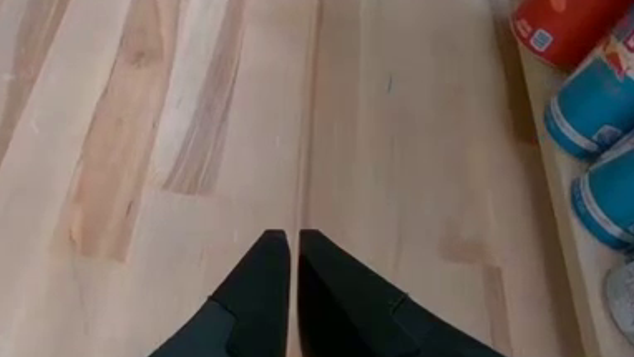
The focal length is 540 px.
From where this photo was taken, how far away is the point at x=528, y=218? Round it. 14 in.
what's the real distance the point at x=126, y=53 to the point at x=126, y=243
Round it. 6 in.
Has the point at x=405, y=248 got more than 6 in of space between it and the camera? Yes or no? Yes.
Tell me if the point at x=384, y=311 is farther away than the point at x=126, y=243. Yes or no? No.
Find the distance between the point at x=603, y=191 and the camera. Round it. 12 in.
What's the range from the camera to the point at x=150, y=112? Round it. 14 in.
